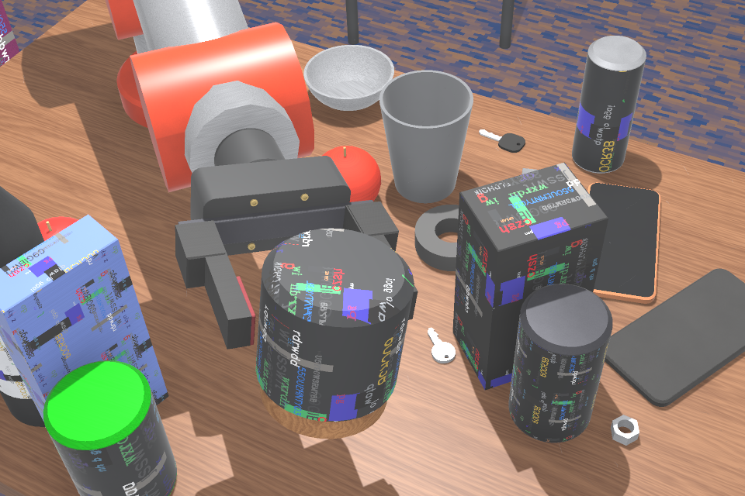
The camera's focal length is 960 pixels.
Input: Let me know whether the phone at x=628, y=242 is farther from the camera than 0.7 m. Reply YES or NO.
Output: YES
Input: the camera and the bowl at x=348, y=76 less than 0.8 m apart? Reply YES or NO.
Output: NO
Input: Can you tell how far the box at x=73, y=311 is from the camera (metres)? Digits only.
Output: 0.662
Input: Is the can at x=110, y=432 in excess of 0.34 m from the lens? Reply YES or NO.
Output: YES
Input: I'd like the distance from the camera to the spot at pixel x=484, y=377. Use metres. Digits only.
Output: 0.781
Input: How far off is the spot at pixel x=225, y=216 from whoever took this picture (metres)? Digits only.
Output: 0.612
